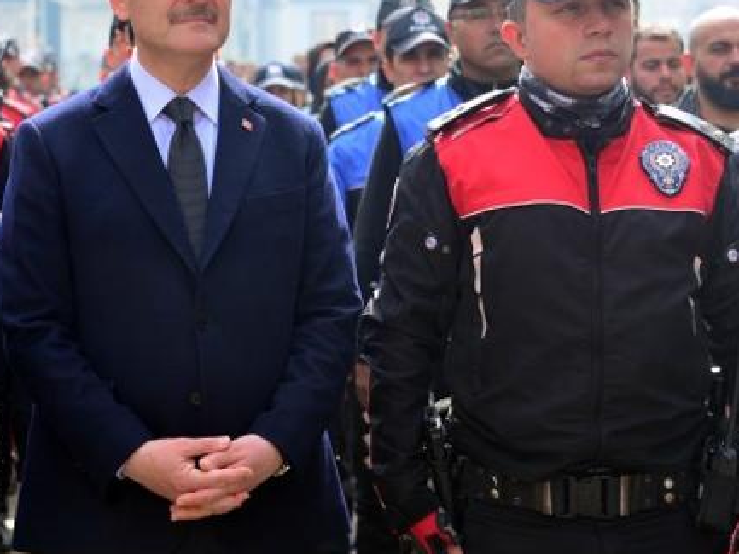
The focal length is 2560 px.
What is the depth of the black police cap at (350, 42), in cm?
1030.0
